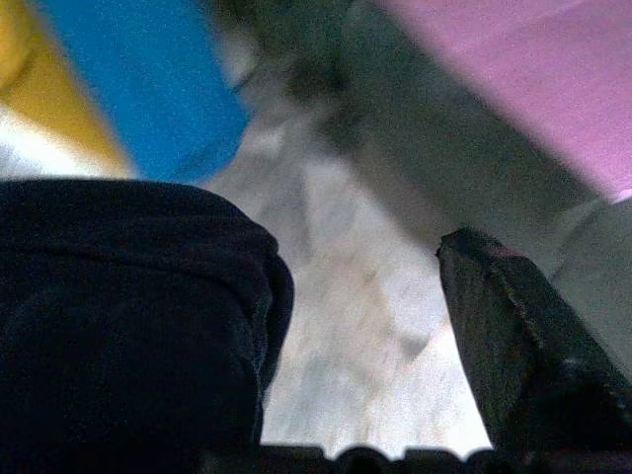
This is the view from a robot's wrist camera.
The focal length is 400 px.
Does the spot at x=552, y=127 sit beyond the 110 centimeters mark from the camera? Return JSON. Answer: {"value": false}
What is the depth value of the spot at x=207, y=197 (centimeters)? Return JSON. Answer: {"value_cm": 16.0}
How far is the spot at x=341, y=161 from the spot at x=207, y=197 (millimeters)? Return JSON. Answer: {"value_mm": 905}
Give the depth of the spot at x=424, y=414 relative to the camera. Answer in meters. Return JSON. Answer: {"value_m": 0.707}
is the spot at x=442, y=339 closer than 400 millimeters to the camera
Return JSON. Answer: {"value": false}
